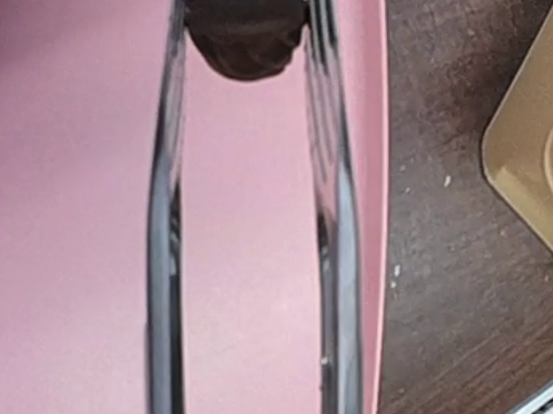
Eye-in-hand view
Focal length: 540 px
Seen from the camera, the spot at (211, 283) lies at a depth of 220 mm.
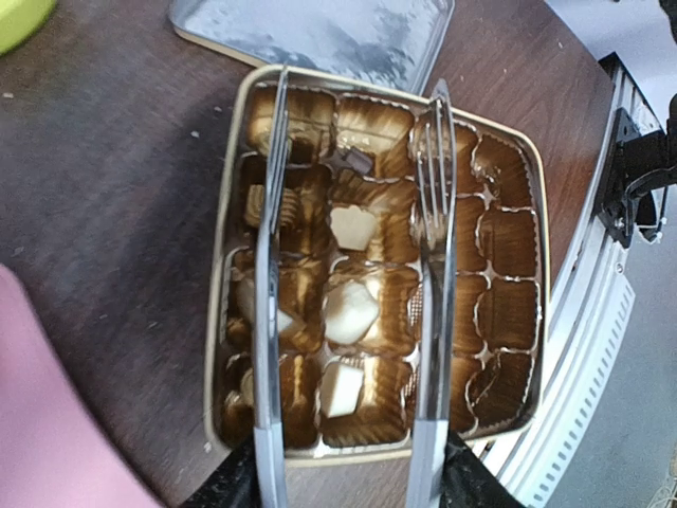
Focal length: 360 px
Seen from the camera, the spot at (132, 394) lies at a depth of 164 mm.
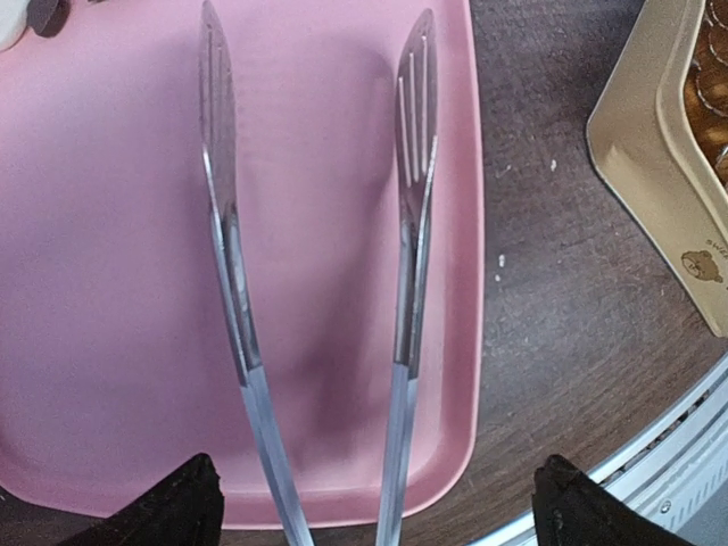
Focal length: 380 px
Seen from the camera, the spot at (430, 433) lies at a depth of 142 mm.
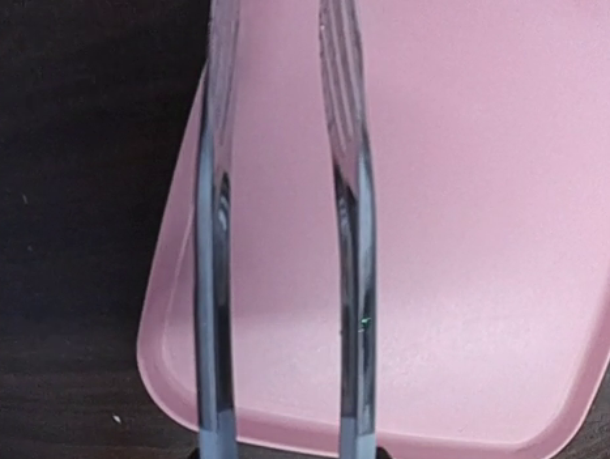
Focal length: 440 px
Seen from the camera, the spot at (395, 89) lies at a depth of 166 mm.
